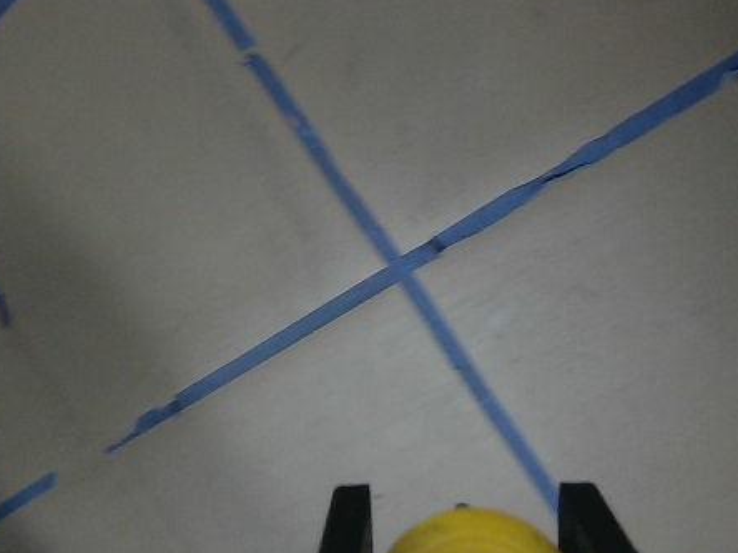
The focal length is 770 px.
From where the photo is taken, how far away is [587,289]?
36.9 centimetres

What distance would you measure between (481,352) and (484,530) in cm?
26.6

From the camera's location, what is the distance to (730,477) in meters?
0.38

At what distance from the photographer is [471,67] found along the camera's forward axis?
349mm

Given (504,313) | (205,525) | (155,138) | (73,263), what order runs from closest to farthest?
(504,313)
(155,138)
(73,263)
(205,525)

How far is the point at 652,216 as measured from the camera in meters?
0.35

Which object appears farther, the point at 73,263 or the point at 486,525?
the point at 73,263

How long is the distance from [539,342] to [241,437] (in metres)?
0.20

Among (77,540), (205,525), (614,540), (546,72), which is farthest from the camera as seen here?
(77,540)

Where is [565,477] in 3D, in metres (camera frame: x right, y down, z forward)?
(0.106, 0.108, 0.413)

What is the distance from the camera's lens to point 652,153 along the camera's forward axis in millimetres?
335

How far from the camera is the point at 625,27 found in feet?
1.05

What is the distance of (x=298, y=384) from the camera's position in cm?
45.0

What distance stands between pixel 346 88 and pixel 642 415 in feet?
0.72

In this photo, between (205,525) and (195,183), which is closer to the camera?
(195,183)

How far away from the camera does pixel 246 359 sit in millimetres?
455

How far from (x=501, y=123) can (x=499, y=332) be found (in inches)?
4.27

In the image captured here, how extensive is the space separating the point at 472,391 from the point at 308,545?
16.4 cm

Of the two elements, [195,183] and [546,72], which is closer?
[546,72]

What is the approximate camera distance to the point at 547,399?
0.40m

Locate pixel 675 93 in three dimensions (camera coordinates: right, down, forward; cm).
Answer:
(13.3, -7.9, 32.3)

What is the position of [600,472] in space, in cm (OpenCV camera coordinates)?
(12.3, 10.4, 40.4)

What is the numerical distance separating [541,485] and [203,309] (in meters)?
0.21
